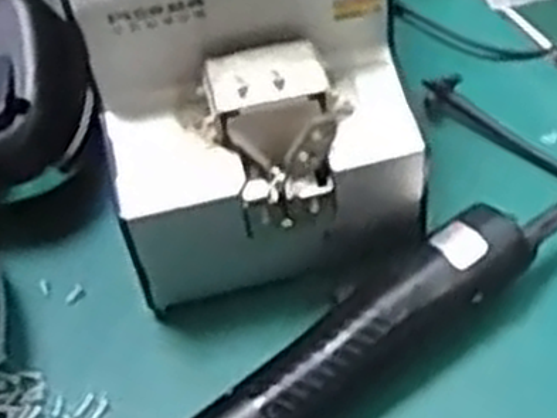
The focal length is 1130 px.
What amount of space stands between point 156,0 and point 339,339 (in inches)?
5.98

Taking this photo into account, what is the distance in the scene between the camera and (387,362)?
469mm

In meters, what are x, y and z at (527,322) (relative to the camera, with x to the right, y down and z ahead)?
(0.111, 0.051, 0.494)

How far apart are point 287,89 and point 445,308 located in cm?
11.5

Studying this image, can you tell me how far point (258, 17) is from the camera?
44.6 centimetres

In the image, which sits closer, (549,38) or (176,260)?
(176,260)

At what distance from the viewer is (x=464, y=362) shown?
487 millimetres

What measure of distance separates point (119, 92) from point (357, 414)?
0.163 m

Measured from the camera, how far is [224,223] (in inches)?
18.02

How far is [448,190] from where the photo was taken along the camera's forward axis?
0.522m

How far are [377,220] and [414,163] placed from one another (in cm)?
3.6

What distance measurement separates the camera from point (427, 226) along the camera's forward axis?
1.619 ft

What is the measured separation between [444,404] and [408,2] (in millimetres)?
215

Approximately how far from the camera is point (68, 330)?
0.514 meters

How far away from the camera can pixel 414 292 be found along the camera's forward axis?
46.7 cm

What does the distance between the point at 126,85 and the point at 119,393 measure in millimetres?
133

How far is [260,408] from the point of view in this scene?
0.451 meters

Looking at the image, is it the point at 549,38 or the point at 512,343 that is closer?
the point at 512,343

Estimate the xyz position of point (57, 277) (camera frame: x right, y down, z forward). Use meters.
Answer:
(-0.098, 0.030, 0.526)

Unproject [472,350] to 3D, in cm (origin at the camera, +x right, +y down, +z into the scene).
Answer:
(8.5, 6.2, 48.9)
